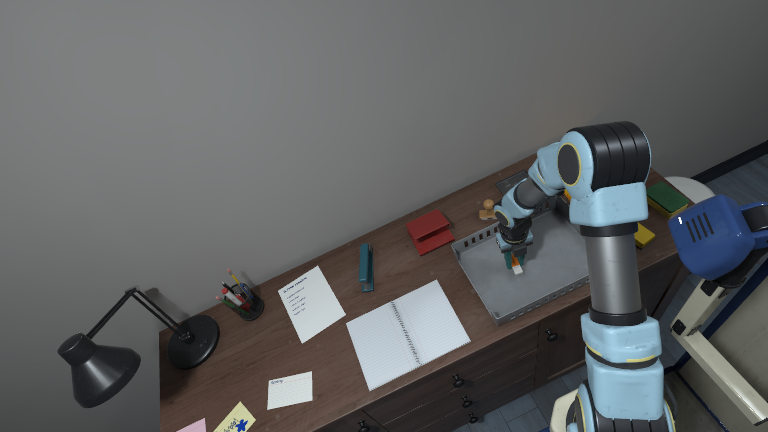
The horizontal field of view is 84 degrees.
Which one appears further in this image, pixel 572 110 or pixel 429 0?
pixel 572 110

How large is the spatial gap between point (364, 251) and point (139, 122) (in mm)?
680

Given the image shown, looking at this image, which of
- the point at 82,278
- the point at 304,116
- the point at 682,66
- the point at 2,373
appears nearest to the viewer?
the point at 304,116

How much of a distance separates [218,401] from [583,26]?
4.690ft

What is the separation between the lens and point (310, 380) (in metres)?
1.144

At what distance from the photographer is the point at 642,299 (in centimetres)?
135.0

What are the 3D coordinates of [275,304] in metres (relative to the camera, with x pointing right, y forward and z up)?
(-0.337, 1.318, -0.275)

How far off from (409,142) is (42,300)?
108.6 cm

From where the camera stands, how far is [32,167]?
0.887 metres

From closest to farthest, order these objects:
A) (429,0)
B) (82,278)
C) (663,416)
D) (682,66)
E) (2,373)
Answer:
1. (663,416)
2. (429,0)
3. (82,278)
4. (2,373)
5. (682,66)

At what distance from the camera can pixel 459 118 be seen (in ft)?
3.993

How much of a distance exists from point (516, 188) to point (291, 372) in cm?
77.9

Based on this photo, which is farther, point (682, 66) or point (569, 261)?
point (682, 66)

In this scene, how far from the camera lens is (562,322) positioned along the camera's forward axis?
122.8 centimetres

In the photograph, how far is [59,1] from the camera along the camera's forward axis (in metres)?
0.712

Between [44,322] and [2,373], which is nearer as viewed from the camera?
[44,322]

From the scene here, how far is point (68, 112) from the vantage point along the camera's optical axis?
837mm

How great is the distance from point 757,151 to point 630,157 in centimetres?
207.6

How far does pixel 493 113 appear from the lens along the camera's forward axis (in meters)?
1.251

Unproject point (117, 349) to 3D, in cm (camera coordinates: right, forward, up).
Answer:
(-57.0, 90.7, -28.5)

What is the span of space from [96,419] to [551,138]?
1984 millimetres

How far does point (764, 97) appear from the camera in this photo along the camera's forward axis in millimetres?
1731

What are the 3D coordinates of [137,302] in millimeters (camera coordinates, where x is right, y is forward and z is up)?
(-740, 1273, -260)
